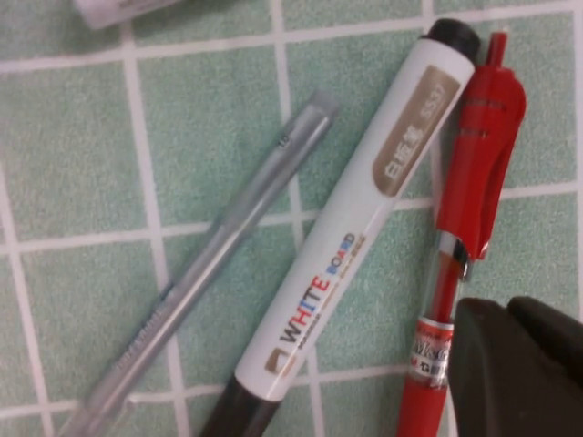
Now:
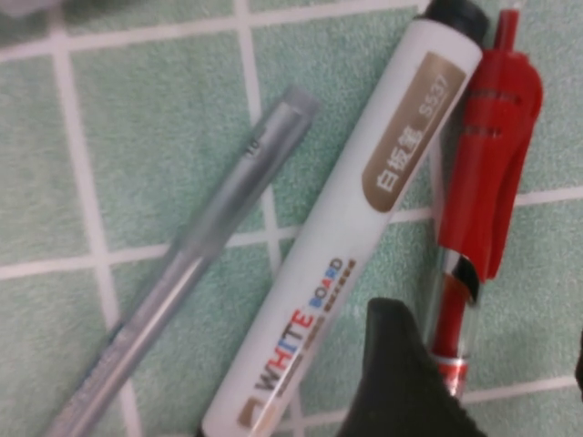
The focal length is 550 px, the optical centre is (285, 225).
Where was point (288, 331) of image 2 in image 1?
[308, 293]
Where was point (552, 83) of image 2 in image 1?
[536, 95]
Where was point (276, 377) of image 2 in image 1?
[298, 331]
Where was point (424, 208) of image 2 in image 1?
[426, 197]
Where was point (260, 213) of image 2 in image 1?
[287, 198]
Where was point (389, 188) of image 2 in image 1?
[394, 177]
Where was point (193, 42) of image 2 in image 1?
[238, 55]
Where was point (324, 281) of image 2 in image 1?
[339, 252]
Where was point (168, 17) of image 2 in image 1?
[218, 34]
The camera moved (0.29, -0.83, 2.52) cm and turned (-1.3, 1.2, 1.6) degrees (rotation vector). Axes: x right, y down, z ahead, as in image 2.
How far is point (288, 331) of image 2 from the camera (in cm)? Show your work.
Same point in image 1: (308, 293)
Lens distortion: small
With the camera's turn undone = (308, 293) rotated by (1.3, -1.2, -1.6) degrees = (298, 280)
Shift in y = 280 - 331 = -51 px
Pixels from centre = 280 - 225 = 55 px
Depth = (focal length * move down - pixels from centre * move ahead) / shift = (550 * (-0.83) - 55 * 2.52) / (-51) = (-456.5 - 138.6) / (-51) = -595.1 / (-51) = 11.7 cm
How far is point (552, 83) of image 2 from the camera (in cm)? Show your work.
Same point in image 1: (536, 95)
Lens distortion: small
With the camera's turn undone = (536, 95) rotated by (1.3, -1.2, -1.6) degrees = (520, 76)
Shift in x = 520 - 552 = -32 px
Pixels from centre = 520 - 285 = 235 px
Depth = (focal length * move right - pixels from centre * move ahead) / shift = (550 * 0.29 - 235 * 2.52) / (-32) = (159.5 - 592.2) / (-32) = -432.7 / (-32) = 13.5 cm
